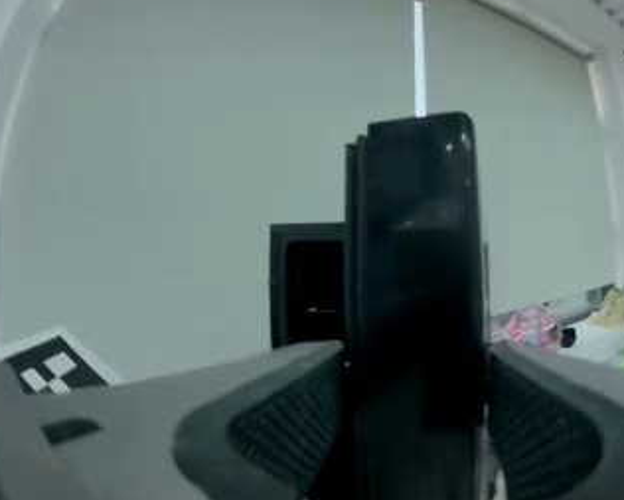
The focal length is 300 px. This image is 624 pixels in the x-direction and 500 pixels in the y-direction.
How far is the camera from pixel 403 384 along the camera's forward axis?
0.095 m

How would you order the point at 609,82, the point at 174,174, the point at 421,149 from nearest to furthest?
1. the point at 421,149
2. the point at 174,174
3. the point at 609,82

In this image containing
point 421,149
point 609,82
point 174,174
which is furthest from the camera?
point 609,82

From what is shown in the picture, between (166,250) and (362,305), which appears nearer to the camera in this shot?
(362,305)

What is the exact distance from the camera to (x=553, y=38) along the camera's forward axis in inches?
53.16

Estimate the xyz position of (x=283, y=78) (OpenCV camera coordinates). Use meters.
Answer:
(-0.155, -0.699, 1.153)

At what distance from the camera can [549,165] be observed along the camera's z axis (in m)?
1.374

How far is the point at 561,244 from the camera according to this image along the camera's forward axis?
1411 millimetres

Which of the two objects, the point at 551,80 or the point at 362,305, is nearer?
the point at 362,305

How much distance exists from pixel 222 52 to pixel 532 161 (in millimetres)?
1717

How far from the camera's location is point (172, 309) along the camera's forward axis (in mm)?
1146

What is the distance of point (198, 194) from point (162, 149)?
22.1cm

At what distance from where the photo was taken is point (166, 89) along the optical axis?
3.589 ft

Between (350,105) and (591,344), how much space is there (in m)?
1.835

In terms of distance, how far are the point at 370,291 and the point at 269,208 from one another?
1.110 metres

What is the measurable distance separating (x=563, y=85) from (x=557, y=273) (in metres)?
1.388

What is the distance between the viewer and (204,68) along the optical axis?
1.109m

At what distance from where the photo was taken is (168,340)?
1152 millimetres

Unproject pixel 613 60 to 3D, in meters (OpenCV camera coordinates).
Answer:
(2.268, -1.459, 1.216)

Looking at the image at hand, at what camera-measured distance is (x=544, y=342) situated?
45.74 inches

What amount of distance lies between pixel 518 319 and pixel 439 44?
1521 mm

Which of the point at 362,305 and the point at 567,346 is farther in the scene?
the point at 567,346

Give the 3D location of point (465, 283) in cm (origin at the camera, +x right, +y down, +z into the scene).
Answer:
(4.7, 1.2, 8.6)
